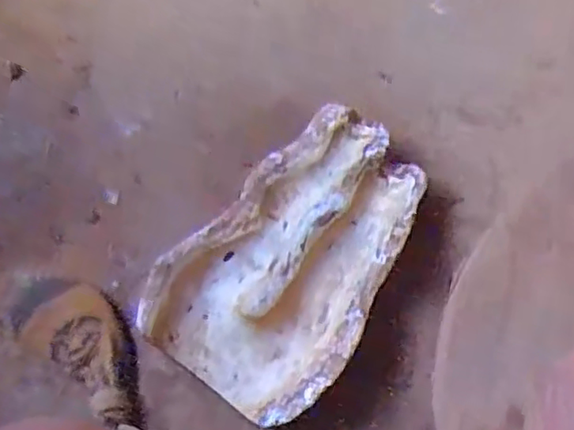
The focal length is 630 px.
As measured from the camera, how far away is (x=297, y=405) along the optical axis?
637mm

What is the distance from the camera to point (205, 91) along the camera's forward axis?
843mm

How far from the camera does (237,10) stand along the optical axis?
0.854m

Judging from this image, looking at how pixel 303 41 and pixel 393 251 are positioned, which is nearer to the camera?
pixel 393 251

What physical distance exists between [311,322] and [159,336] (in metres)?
0.168

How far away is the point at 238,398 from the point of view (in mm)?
660

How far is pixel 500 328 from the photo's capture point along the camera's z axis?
17.49 inches

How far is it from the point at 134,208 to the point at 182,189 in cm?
6.7

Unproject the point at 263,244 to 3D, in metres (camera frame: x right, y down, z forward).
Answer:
(-0.026, 0.034, 0.719)

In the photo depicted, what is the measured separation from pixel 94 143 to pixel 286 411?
16.15 inches

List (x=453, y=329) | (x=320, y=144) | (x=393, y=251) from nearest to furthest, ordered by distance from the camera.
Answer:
(x=453, y=329) → (x=393, y=251) → (x=320, y=144)

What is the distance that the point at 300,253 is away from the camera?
2.352 feet

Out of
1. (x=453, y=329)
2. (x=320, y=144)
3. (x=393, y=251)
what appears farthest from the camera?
(x=320, y=144)

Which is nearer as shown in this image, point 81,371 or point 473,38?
point 81,371

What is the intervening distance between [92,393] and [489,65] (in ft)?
2.137

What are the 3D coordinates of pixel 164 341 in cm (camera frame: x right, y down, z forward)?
(-13.3, 13.6, 68.4)

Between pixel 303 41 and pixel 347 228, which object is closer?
pixel 347 228

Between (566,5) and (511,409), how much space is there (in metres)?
0.625

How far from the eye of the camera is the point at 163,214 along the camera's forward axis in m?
0.832

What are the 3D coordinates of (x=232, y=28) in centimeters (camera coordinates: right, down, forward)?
(-7.3, -24.8, 84.2)

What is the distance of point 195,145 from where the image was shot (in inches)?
33.35

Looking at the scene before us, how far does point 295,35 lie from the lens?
850mm

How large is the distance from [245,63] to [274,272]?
306 millimetres
